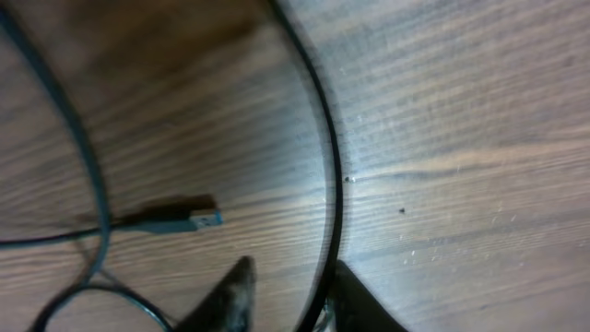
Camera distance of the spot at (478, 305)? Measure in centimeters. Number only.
27.0

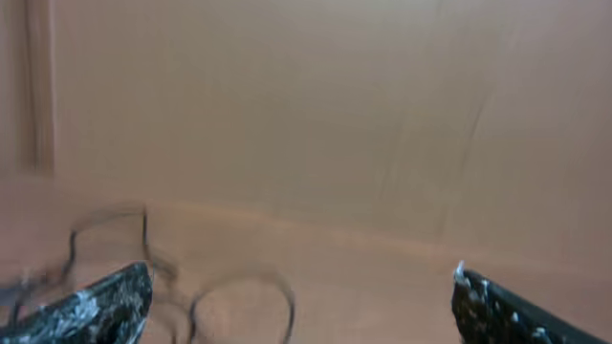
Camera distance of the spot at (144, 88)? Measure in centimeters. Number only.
58.8

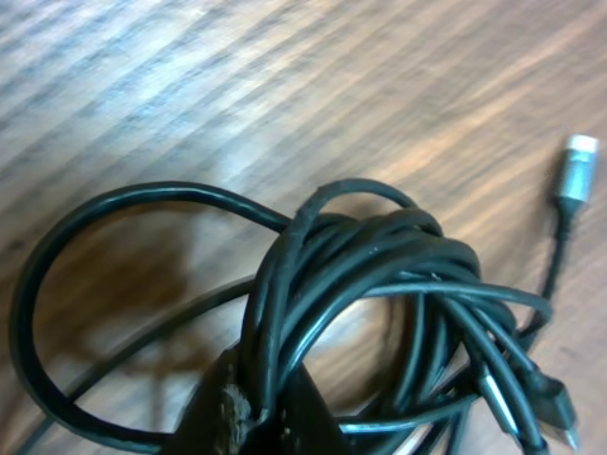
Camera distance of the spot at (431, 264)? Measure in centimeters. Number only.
11.5

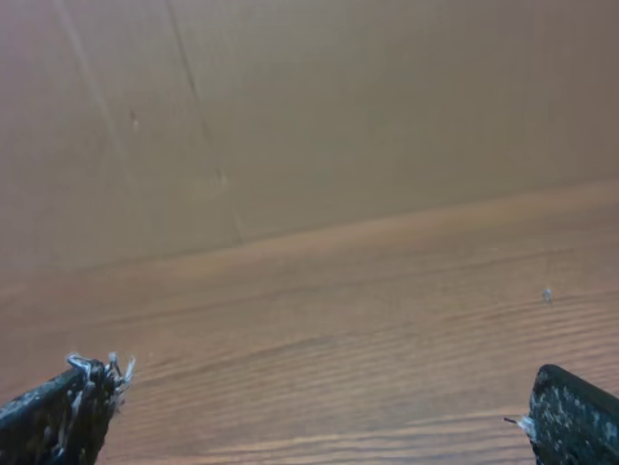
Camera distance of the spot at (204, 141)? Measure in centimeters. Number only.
62.3

